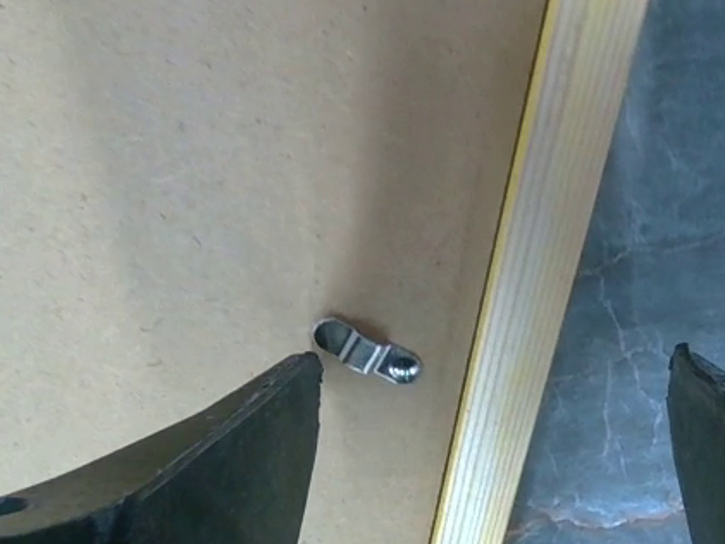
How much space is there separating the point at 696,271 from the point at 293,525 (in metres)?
0.095

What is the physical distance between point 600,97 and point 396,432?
0.088 m

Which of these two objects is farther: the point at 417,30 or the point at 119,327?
the point at 119,327

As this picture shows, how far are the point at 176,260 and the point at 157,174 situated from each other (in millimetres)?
18

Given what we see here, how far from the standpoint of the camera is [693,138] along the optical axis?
0.454 feet

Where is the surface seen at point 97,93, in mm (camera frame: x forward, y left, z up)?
(148, 47, 33)

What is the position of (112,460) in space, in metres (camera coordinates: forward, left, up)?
(0.099, 0.030, -0.024)

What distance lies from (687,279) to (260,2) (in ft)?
0.328

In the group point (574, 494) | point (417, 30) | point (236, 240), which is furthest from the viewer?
point (574, 494)

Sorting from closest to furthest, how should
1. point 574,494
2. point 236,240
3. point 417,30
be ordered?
point 417,30, point 236,240, point 574,494

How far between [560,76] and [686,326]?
6.4 centimetres

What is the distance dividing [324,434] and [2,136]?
3.48 inches

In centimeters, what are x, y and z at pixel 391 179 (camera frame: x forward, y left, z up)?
(14.6, -0.6, 1.8)

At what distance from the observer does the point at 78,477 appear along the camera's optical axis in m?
0.094

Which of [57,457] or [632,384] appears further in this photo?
[57,457]

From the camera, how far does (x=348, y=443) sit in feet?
0.573

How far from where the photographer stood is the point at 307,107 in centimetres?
14.2

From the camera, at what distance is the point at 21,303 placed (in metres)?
0.171

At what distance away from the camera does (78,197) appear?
15.7 centimetres

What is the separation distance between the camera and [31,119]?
0.155m

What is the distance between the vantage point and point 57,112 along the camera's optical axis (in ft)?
0.500

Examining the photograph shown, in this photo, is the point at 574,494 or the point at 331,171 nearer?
the point at 331,171

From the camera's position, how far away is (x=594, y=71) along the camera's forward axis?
0.419 feet
